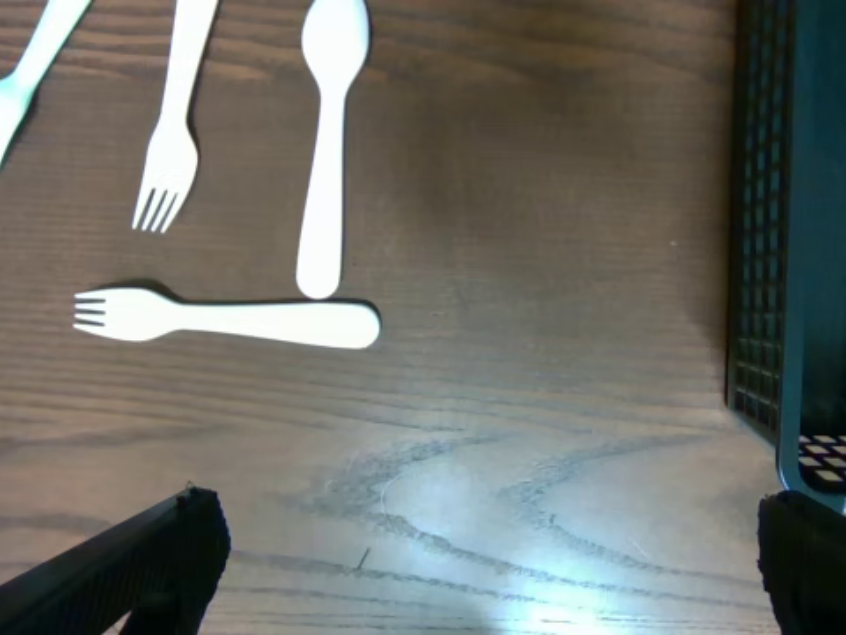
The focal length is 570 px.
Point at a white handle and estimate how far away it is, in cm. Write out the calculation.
Pixel: (321, 237)
Edge pixels: (317, 299), (328, 93)
Apparent size = √((328 - 317)² + (299 - 93)²) = 206 px
True size ≈ 10.6 cm
Depth = focal length × true size / apparent size = 570 × 10.6 / 206 = 29.3 cm
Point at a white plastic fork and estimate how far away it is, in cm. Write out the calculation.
Pixel: (120, 314)
Edge pixels: (74, 312), (379, 323)
Apparent size = √((379 - 74)² + (323 - 312)²) = 305 px
True size ≈ 16.0 cm
Depth = focal length × true size / apparent size = 570 × 16.0 / 305 = 29.9 cm
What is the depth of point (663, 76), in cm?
29.1
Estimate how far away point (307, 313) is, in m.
0.29
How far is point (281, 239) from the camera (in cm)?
29.5
